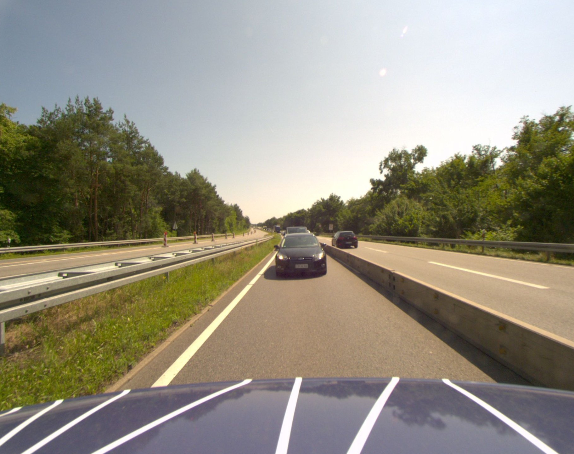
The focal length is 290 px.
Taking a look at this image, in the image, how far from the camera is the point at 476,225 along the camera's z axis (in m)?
23.8

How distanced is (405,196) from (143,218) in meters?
39.3

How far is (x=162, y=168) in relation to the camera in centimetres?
4171

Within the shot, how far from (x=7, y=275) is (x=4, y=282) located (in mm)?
2156

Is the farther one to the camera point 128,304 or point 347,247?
point 347,247

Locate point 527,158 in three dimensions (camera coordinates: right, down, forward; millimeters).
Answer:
(23321, -6594, 26836)

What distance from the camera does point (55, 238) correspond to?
94.5 feet

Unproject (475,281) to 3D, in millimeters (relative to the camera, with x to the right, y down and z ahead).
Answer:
(5767, 1675, 8422)

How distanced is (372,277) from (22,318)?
7.53m

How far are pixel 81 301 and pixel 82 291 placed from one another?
0.19 metres

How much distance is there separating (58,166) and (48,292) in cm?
3070

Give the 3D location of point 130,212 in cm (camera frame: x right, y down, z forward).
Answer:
(-2375, -213, 4493)

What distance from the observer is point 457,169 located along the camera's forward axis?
37.4m

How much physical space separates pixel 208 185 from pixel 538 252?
64095 mm

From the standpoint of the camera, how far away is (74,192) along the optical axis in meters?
29.2

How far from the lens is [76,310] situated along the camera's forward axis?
149 inches

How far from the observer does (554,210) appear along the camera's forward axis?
14.2m

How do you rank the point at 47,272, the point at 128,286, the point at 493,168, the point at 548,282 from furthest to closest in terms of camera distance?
the point at 493,168
the point at 47,272
the point at 548,282
the point at 128,286

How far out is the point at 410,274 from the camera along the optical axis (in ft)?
32.9

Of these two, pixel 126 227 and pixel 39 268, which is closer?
pixel 39 268

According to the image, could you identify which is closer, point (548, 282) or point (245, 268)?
point (548, 282)

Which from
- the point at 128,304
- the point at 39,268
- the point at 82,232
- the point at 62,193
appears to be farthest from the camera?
the point at 82,232

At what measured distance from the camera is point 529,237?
14698mm
